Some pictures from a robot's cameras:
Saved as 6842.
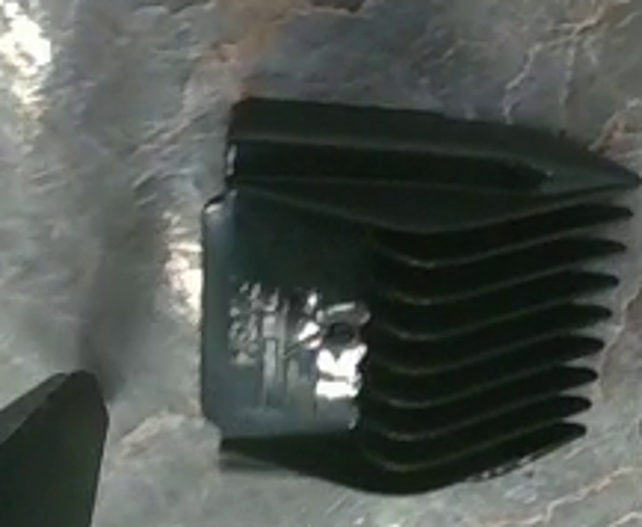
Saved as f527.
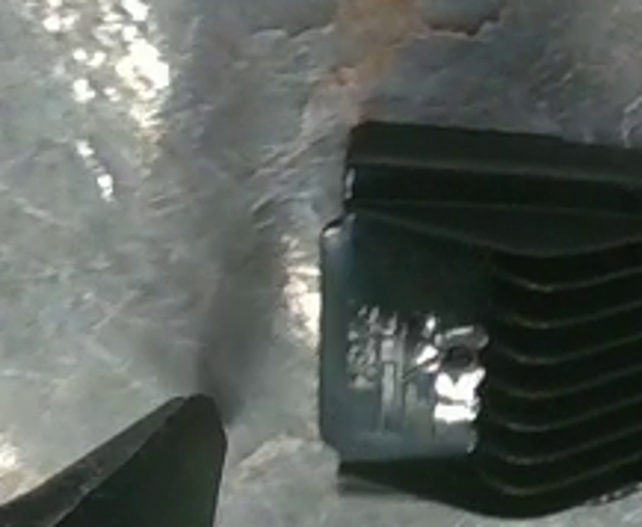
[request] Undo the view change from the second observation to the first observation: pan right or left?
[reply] Left
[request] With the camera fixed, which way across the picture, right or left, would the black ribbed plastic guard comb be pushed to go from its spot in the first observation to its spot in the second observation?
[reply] Right
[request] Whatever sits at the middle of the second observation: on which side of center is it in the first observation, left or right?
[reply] Left
